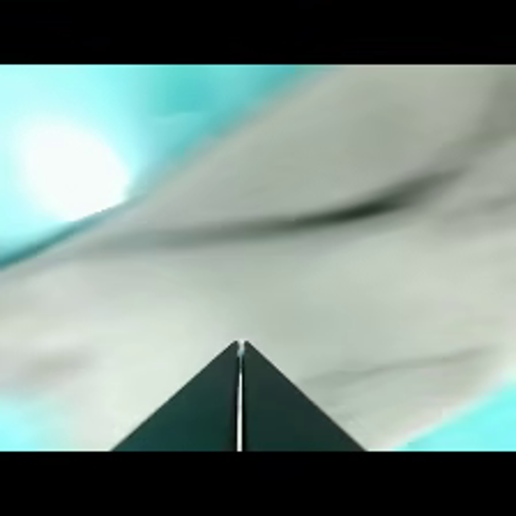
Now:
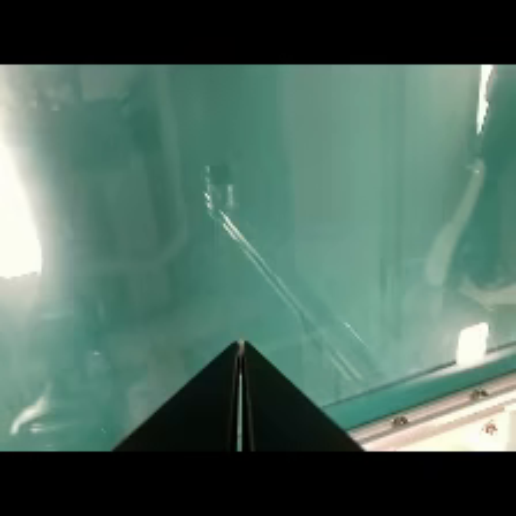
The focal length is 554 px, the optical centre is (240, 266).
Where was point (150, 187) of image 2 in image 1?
out of view
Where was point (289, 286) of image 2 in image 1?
out of view
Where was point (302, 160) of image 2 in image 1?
out of view
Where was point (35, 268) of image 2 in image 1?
out of view
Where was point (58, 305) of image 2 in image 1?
out of view
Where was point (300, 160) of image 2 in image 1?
out of view
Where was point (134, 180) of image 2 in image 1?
out of view
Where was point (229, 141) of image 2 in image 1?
out of view
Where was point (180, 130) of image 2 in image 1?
out of view
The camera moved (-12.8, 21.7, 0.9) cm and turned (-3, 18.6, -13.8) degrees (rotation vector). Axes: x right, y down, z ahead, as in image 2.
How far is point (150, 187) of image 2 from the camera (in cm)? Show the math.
Same point in image 1: out of view, so can't triangulate
Depth by eye ≈ 30.4 cm
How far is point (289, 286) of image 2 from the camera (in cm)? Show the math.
Same point in image 1: out of view, so can't triangulate
Depth by eye ≈ 35.5 cm
